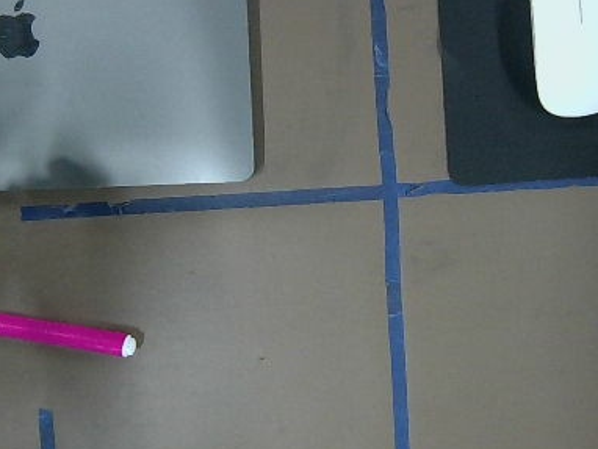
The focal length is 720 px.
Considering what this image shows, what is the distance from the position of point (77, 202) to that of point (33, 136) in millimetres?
52

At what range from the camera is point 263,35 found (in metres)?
0.484

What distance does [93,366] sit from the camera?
1.690 ft

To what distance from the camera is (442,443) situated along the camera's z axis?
1.650ft

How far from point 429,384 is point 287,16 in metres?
0.269

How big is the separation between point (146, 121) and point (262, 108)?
3.05 inches

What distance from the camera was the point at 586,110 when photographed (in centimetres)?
45.5

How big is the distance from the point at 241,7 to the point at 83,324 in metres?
0.243

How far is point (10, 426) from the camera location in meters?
0.524

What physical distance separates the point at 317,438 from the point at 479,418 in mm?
115

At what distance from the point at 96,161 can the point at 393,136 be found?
0.658 ft

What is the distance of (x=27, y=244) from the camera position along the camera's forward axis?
510mm

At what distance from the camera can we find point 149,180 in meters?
0.493

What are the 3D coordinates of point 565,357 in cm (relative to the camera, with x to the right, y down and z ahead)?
(18.4, 9.2, 49.1)

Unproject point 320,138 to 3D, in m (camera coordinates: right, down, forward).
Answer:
(0.014, -0.058, 0.488)

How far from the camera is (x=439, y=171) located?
19.07 inches

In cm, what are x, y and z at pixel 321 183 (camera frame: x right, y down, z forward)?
(1.6, -2.8, 49.1)

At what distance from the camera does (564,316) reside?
0.488 metres
